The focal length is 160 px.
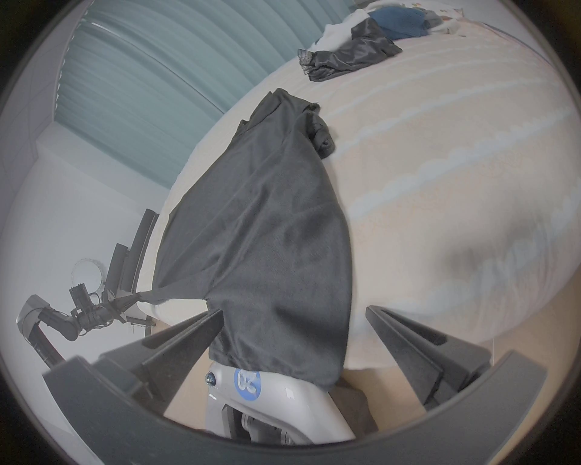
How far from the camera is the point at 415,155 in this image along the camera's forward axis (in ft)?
0.312

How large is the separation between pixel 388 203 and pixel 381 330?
0.081 metres

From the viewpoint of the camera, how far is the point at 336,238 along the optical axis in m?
0.109

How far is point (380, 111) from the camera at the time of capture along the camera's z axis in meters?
0.132

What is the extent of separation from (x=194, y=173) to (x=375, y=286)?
74.6cm

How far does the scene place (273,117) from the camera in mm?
274

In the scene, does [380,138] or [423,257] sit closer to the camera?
[423,257]

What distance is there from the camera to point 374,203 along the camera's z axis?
10.4 centimetres

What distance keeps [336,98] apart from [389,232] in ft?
0.744

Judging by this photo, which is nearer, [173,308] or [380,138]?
[380,138]

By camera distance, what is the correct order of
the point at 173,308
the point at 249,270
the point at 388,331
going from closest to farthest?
the point at 388,331, the point at 249,270, the point at 173,308

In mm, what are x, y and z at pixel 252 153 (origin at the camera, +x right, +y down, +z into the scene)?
(-70, -145, 263)

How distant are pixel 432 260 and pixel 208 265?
239 millimetres

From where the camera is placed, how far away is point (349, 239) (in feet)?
0.349

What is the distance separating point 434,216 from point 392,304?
5.9cm

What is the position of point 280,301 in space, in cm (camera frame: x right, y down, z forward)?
(-0.7, 4.9, 10.9)

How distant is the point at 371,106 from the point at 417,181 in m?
0.126

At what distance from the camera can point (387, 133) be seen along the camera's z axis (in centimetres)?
11.8

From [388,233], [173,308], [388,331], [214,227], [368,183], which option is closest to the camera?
[388,331]

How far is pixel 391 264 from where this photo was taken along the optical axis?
0.084 meters

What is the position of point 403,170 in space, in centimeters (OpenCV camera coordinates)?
(8.5, -4.7, 9.8)

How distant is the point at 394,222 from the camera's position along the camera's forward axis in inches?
3.59

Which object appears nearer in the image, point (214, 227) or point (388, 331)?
point (388, 331)
